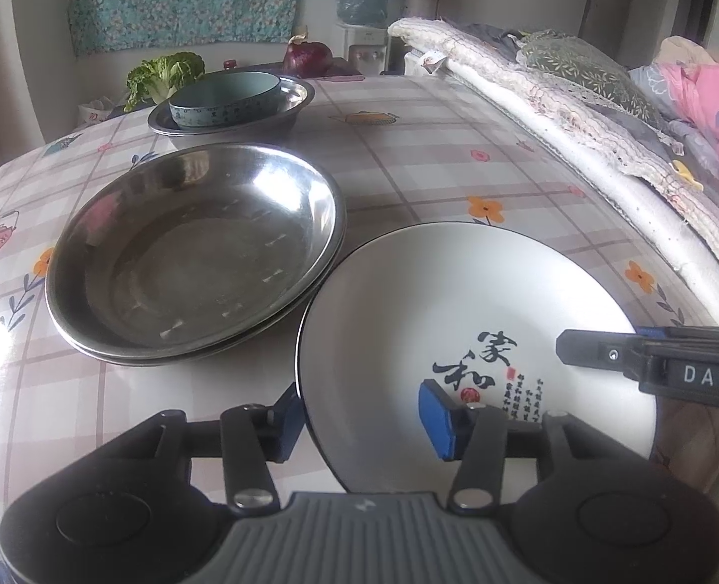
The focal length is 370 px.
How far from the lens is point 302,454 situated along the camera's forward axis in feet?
0.506

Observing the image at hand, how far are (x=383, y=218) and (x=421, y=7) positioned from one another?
2.013 m

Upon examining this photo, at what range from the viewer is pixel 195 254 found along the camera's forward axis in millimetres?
235

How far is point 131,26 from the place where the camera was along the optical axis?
4.216 feet

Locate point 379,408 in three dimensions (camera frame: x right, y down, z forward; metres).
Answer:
(0.008, 0.050, 0.154)

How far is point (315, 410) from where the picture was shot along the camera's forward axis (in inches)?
5.32

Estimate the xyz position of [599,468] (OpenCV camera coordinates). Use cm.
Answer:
(5.1, 3.7, 6.0)

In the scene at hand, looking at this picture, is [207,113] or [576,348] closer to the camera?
[576,348]

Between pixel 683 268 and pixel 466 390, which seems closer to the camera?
pixel 466 390

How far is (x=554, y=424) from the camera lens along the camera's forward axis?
8.3 cm

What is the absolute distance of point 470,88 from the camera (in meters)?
0.587

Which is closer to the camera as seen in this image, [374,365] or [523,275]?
[374,365]

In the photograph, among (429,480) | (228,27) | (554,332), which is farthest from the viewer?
(228,27)

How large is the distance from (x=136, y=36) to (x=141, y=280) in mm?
2027

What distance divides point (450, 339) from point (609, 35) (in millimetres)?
3049

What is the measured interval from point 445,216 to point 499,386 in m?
0.149

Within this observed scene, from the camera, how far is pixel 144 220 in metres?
0.245

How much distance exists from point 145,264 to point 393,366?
0.183 meters

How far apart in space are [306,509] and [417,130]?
402 millimetres

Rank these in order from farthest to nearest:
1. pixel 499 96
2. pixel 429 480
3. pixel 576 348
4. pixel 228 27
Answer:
pixel 228 27 → pixel 499 96 → pixel 576 348 → pixel 429 480

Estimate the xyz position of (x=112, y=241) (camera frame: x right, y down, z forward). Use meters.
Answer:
(-0.178, -0.038, 0.225)

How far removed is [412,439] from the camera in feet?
0.490

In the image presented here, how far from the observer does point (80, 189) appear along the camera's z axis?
0.977 feet
